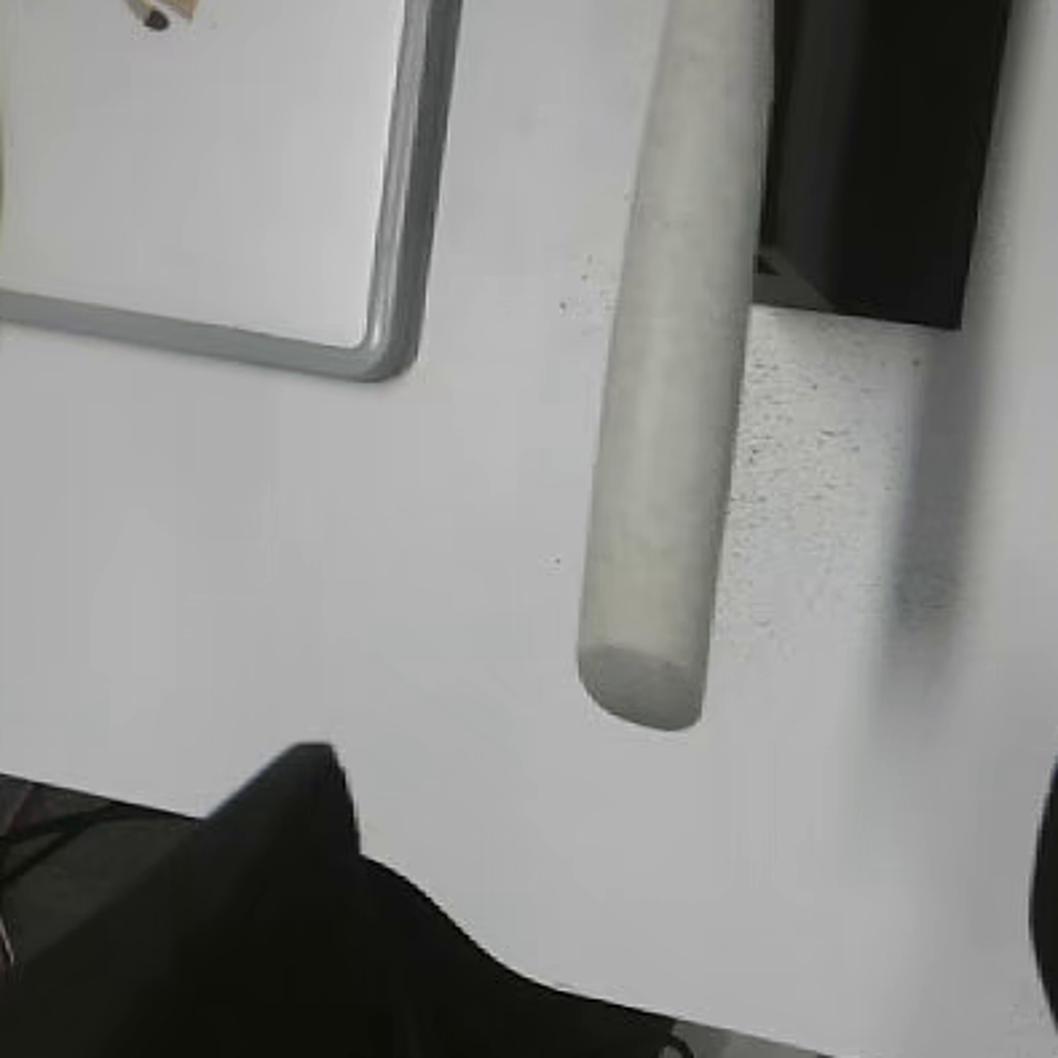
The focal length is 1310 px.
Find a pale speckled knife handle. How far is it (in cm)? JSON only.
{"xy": [676, 357], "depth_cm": 18.2}
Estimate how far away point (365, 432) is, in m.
0.344
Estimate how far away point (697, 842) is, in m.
0.341
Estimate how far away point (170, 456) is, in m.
0.353
